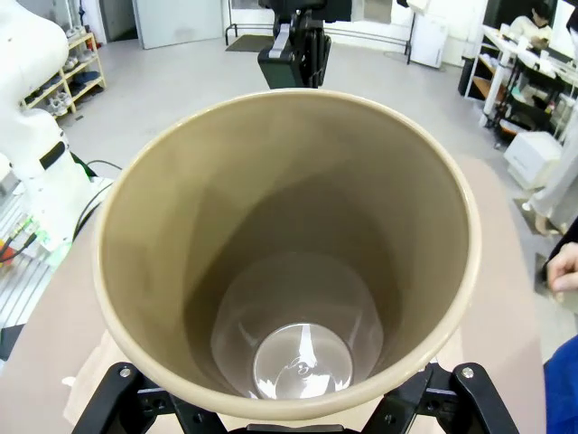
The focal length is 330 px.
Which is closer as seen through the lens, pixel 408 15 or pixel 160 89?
pixel 160 89

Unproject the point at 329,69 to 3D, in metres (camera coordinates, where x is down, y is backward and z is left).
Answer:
(-1.468, -2.854, -0.342)

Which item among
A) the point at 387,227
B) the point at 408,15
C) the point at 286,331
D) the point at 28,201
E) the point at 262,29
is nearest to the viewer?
the point at 387,227

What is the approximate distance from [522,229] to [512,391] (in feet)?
5.70

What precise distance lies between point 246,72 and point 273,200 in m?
2.97

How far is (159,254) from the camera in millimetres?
109

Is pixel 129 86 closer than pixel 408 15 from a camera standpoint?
Yes

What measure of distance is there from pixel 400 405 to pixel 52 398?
343mm

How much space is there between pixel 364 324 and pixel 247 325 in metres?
0.06

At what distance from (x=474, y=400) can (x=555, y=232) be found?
2.16 meters

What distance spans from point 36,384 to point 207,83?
2.78 metres

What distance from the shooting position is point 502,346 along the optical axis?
0.29 metres

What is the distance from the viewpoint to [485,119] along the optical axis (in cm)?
227.9

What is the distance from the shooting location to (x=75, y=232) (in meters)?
0.51

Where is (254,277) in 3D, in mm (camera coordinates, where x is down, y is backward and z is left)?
(25, -157, 19)

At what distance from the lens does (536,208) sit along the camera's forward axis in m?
1.58

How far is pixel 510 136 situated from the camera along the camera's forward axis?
2150 mm

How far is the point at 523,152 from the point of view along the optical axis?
5.591 feet

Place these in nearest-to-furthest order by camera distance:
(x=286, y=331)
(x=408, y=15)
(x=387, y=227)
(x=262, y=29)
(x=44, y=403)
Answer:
(x=387, y=227), (x=286, y=331), (x=44, y=403), (x=408, y=15), (x=262, y=29)

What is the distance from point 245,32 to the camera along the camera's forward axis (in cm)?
334.8

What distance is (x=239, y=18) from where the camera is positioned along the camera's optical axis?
3.22m

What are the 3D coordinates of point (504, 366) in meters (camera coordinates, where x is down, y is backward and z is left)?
(0.149, -0.271, -0.222)
